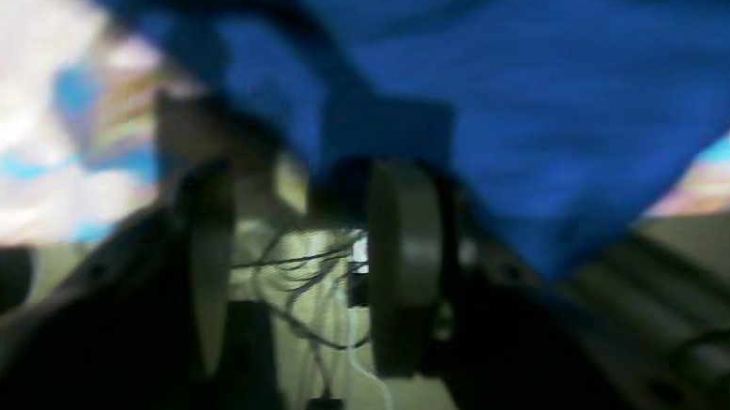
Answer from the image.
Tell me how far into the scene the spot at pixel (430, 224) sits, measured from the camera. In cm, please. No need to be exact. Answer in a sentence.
I'd estimate 9 centimeters.

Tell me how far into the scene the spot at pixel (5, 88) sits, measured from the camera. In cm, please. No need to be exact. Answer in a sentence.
I'd estimate 14 centimeters.

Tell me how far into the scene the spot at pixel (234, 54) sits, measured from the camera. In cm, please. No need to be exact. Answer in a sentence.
I'd estimate 15 centimeters.

